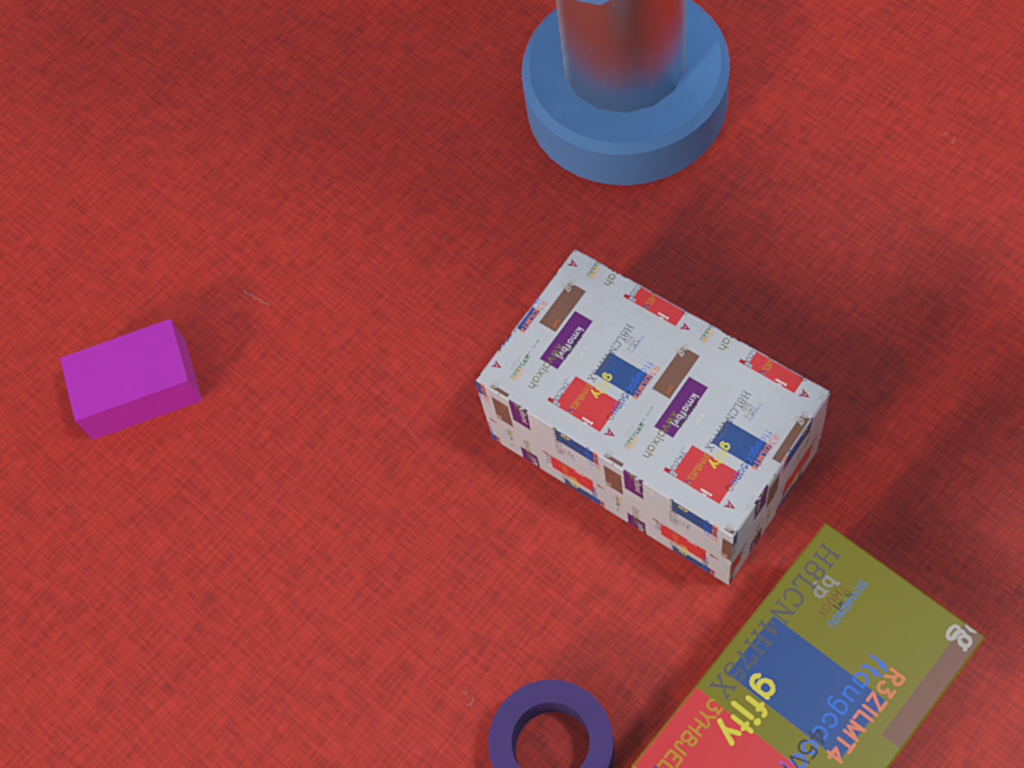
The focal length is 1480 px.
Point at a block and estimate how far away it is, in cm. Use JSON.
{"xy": [130, 379], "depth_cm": 68.6}
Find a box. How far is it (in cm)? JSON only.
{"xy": [653, 413], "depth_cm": 60.6}
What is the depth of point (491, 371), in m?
0.62
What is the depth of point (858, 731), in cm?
54.9
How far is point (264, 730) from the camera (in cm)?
63.5
